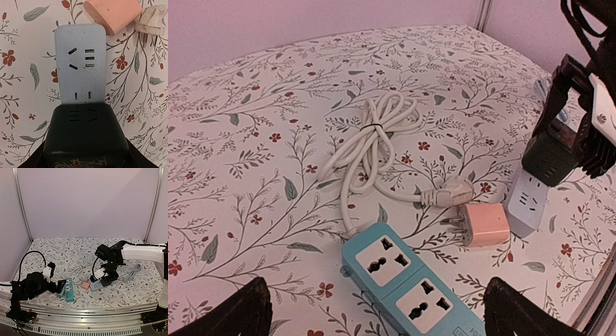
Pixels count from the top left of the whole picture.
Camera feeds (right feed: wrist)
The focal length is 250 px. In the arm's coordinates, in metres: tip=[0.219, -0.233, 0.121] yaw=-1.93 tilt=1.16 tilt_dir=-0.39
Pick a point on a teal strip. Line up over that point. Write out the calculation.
Teal strip: at (415, 289)
Going straight down, the gripper lands at: (365, 324)
Gap right in the picture ≈ 0.038 m
Gap up in the picture ≈ 0.025 m
Picture right, in the arm's axes = (cos(yaw), sin(yaw)) = (cos(-1.93), sin(-1.93)) = (-0.352, -0.936)
Picture up, in the arm's axes = (-sin(yaw), cos(yaw)) = (0.936, -0.352)
Move = gap right * picture right + gap up * picture up = 0.038 * (-0.352, -0.936) + 0.025 * (0.936, -0.352) = (0.010, -0.044) m
Goal = tip + move = (0.219, -0.233) + (0.010, -0.044) = (0.229, -0.277) m
Distance to move = sqrt(0.010^2 + (-0.044)^2) = 0.045 m
Already lined up (within 0.02 m)? 0.045 >= 0.02, so no
